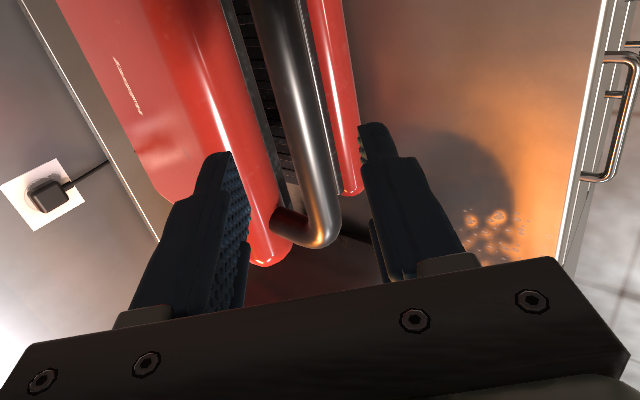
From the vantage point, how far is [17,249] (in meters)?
0.554

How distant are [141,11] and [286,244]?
0.185 meters

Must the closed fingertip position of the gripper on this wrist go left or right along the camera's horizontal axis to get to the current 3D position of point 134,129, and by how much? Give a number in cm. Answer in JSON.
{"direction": "left", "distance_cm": 16.6}

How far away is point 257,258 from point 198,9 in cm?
17.8

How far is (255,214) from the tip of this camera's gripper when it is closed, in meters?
0.140

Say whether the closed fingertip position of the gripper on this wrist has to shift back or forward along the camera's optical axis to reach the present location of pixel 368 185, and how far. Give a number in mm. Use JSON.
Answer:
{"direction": "back", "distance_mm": 41}

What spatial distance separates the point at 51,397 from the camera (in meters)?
0.061

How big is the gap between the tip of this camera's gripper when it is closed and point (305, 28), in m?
0.175

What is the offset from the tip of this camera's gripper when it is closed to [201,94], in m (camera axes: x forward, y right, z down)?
(0.080, -0.063, -0.051)

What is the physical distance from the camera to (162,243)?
0.106m

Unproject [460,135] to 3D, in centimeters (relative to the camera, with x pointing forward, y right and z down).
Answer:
(31.9, 11.4, -5.3)

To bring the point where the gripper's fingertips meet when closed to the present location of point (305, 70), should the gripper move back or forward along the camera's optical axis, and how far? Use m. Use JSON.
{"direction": "forward", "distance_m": 0.043}

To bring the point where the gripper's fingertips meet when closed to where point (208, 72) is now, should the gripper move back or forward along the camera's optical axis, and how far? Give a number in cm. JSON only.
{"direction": "forward", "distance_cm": 7.6}

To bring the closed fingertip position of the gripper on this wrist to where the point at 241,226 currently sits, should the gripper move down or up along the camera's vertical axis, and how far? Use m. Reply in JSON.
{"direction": "down", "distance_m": 0.021}

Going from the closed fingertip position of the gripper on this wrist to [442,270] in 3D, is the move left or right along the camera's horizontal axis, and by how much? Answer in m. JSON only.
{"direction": "right", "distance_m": 0.032}

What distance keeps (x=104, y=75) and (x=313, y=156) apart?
0.240m

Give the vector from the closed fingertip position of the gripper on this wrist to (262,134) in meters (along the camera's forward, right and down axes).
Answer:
(0.128, -0.034, -0.035)

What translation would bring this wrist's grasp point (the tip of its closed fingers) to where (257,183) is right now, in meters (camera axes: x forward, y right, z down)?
(0.123, -0.036, 0.000)

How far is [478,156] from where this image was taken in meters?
0.320

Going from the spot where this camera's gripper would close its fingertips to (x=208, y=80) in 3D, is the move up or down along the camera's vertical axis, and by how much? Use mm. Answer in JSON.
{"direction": "up", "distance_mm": 58}
